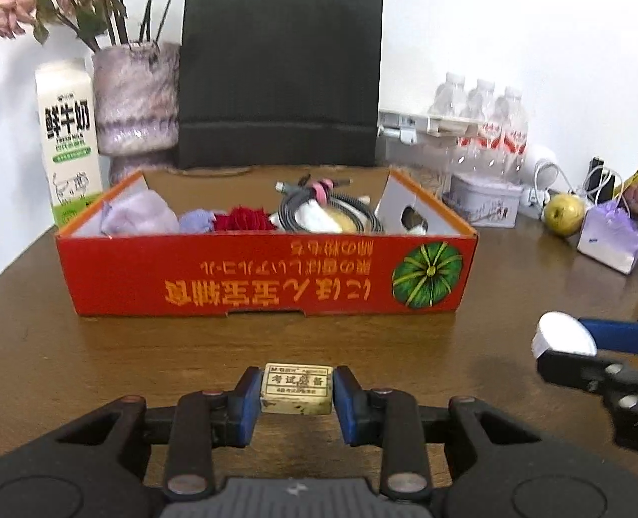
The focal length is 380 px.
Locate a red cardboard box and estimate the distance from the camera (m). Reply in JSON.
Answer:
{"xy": [265, 275], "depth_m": 0.261}

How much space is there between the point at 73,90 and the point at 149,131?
115 millimetres

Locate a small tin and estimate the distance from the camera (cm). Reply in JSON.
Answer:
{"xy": [486, 198], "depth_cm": 50.2}

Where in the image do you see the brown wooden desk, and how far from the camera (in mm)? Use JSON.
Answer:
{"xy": [25, 350], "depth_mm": 213}

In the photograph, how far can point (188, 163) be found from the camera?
1.469 ft

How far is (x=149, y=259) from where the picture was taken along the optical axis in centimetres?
24.3

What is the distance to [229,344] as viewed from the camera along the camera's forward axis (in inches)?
9.79

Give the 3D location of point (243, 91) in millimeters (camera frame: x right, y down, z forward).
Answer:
(-91, -209, 426)

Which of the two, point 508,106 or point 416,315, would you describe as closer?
point 416,315

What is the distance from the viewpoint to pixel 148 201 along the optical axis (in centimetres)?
28.4

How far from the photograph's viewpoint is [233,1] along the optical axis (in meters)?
0.375

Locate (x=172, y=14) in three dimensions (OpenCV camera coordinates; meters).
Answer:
(-0.211, -0.371, 0.441)

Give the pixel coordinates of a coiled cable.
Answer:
[326, 205]

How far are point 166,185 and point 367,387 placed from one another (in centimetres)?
35.5

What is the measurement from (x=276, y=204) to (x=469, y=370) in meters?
0.316

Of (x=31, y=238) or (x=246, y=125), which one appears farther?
(x=31, y=238)

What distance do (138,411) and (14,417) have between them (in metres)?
0.169

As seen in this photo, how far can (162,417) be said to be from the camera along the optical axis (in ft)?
0.293

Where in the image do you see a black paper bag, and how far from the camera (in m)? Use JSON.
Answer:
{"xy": [280, 75], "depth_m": 0.422}

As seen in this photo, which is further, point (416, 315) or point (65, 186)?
point (65, 186)

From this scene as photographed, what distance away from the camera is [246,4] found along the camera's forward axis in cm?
37.9

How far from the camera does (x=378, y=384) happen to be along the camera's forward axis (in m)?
0.222

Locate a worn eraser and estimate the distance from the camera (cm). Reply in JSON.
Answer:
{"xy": [296, 389], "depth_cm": 14.2}
